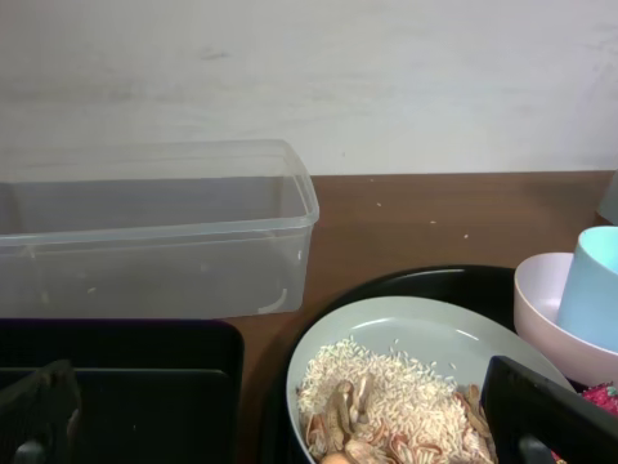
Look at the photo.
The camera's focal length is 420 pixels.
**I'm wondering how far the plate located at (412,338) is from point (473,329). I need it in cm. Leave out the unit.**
4.8

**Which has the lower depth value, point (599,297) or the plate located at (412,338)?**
point (599,297)

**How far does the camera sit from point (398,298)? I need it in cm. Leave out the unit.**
35.1

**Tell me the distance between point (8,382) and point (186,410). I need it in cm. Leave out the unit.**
13.3

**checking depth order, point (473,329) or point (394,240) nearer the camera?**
point (473,329)

